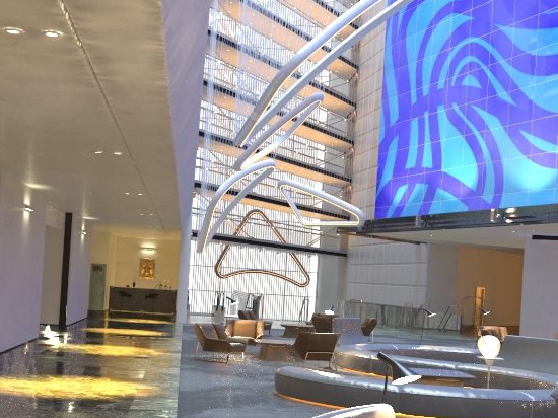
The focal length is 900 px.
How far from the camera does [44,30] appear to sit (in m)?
6.69

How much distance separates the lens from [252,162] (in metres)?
32.2

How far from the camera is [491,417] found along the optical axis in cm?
1182

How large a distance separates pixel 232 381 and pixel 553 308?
22.8 meters

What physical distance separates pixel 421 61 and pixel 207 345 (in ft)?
84.3

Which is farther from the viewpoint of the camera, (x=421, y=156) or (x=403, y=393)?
(x=421, y=156)

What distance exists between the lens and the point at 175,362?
17.4 m

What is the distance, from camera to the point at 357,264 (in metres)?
59.7

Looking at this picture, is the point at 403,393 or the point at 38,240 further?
the point at 38,240

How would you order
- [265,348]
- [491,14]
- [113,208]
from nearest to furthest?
[265,348] < [113,208] < [491,14]

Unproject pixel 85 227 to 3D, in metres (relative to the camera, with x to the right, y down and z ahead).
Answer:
(-6.56, 0.63, 30.21)

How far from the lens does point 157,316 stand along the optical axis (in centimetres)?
3702

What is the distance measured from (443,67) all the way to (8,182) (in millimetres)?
25727

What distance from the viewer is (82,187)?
18.8 meters

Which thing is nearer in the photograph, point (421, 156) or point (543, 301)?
point (543, 301)

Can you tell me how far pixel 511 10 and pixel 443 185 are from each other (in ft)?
24.2

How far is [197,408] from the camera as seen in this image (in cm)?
1142

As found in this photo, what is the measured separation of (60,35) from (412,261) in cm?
4456

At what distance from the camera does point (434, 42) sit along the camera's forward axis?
39915 mm

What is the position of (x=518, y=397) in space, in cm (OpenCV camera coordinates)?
(316, 249, 1196)

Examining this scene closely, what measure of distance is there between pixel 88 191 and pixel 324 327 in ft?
30.9

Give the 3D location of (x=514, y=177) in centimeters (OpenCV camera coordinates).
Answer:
(865, -114, 3390)

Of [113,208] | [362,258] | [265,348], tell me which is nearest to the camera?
[265,348]
